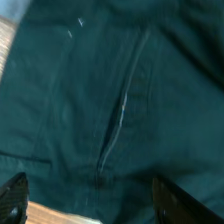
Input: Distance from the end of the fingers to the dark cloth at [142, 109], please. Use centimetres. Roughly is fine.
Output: Right now, the dark cloth at [142, 109] is 13 cm from the gripper tips.
